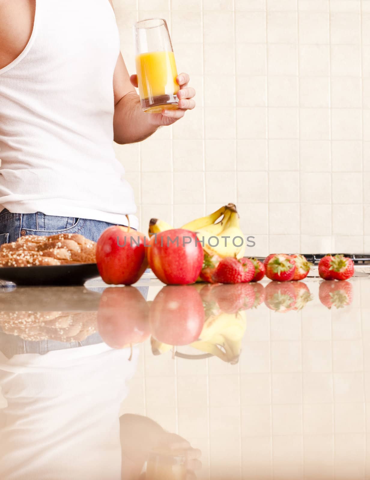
**Question:** I need to know: is the glass of orange juice near (156, 66) nearer the camera than pixel (79, 197) is? Return a boolean.
**Answer:** True

**Question:** How far away does the bunch of bananas near (212, 236) sit from the point where this was shot? A rough figure will do.
**Answer:** 1.2 m

**Question:** How far is pixel (47, 143) from where the picture was taken? A rough figure will do.
**Answer:** 1.5 m

**Question:** Tell me which of pixel (161, 53) and pixel (48, 159) sits nearer to the lens.
**Answer:** Pixel (161, 53)

**Question:** What's the as-the-crow-flies distance from the glass of orange juice near (156, 66) to the bunch of bananas near (212, 236)? A rough figure will do.
**Answer:** 0.3 m

**Question:** Next, the distance between pixel (161, 53) and pixel (47, 143). A rough figure will do.
**Answer:** 0.3 m

**Question:** How far would I have to move to get from pixel (79, 197) to pixel (48, 159) in a straight line? A rough figure will do.
**Answer:** 0.1 m

